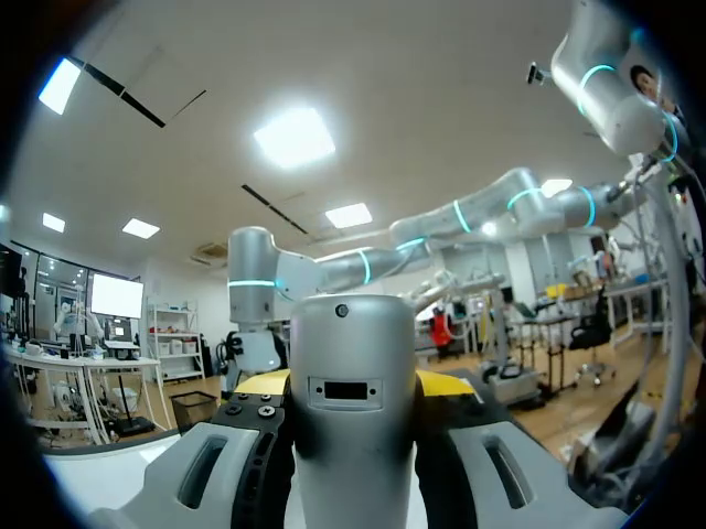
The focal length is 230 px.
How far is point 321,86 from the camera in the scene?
137.9 cm

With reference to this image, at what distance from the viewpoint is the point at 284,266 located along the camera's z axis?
0.49m

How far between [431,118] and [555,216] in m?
1.91

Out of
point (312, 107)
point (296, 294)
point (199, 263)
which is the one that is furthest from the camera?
point (199, 263)

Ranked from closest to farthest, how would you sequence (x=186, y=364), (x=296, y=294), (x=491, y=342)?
(x=296, y=294)
(x=491, y=342)
(x=186, y=364)

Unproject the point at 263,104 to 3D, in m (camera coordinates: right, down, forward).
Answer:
(-0.777, -1.376, 1.422)

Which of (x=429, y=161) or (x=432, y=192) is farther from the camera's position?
(x=432, y=192)

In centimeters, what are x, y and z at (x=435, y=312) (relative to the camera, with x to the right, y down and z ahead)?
(149.5, 77.8, 435.1)

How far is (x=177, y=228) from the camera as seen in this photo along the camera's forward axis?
2.87 meters

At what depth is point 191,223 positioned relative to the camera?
2.84 m

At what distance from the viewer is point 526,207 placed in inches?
17.99

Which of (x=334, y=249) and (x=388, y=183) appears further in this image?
(x=334, y=249)

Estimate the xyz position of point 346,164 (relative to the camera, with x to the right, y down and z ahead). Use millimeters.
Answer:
(-127, -1194, 2392)

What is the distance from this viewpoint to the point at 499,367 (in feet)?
5.97

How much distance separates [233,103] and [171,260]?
4.13 m

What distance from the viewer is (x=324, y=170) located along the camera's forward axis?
243.0cm

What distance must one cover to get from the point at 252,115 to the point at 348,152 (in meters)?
1.06

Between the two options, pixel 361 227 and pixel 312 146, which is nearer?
pixel 312 146

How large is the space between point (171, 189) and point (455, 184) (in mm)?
3732

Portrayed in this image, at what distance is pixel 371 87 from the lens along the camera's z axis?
143.6cm

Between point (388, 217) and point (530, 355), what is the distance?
3.07 meters

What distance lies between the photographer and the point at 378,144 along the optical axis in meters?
2.13

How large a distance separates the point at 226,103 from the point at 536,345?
5056 millimetres
